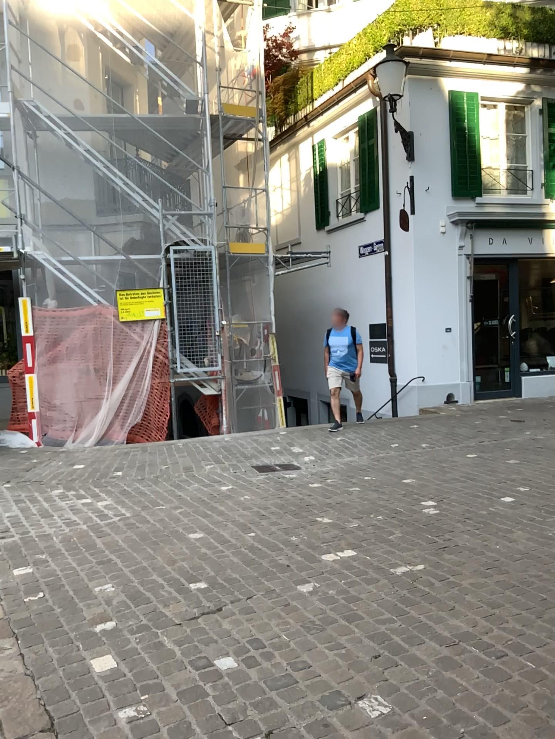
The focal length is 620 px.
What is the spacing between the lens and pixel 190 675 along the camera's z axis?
7.88 ft

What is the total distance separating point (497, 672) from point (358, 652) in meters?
0.53

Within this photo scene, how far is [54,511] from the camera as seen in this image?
193 inches

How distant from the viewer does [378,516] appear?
441cm

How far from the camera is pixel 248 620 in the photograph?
2.84 meters

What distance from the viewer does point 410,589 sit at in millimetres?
3109

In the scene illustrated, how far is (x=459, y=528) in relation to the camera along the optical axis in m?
4.07

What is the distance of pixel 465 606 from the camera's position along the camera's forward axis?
288 centimetres

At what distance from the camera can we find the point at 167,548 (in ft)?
12.8

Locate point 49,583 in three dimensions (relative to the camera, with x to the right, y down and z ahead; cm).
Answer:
(-125, 123, 340)

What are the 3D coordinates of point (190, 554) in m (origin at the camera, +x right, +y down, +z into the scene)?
(-0.52, 1.18, 3.76)

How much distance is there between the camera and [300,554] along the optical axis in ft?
12.1

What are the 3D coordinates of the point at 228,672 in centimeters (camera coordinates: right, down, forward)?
(-19, 122, 241)

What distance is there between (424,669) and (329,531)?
1767 millimetres
